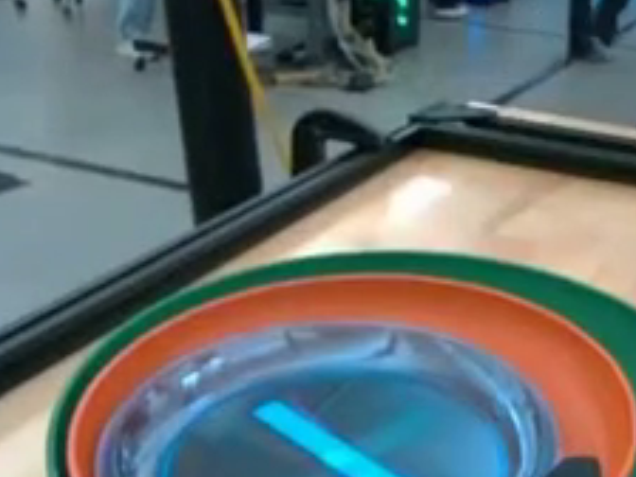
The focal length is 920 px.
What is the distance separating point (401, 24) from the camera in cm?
570.4

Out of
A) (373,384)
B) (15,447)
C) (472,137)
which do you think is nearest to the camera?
(373,384)

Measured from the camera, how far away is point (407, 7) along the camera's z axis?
5711 mm

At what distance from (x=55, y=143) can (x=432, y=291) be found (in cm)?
365.1

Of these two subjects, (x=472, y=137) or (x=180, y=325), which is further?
(x=472, y=137)

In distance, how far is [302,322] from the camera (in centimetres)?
39.9

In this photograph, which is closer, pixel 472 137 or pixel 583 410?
pixel 583 410

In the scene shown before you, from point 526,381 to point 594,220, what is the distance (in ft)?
1.097

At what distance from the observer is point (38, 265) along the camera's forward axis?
2.833 m

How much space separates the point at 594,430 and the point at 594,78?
5.056 m

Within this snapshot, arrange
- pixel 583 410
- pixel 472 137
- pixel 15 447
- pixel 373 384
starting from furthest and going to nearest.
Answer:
pixel 472 137 > pixel 15 447 > pixel 373 384 > pixel 583 410

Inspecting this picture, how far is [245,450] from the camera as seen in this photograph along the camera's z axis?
13.46 inches

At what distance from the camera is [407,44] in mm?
5734

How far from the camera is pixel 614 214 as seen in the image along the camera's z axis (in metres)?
0.673

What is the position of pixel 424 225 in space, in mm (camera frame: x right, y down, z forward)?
(75, -9, 646)

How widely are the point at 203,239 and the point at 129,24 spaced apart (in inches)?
201.79

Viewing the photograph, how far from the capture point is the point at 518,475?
316 millimetres

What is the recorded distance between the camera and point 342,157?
74.5 centimetres

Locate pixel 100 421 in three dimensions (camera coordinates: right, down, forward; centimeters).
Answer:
(-7.4, 6.5, 34.4)

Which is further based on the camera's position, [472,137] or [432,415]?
[472,137]

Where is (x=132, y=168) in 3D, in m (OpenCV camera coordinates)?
(-0.634, -0.236, 3.626)

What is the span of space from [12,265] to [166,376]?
2.575 meters

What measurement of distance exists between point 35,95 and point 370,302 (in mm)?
4358
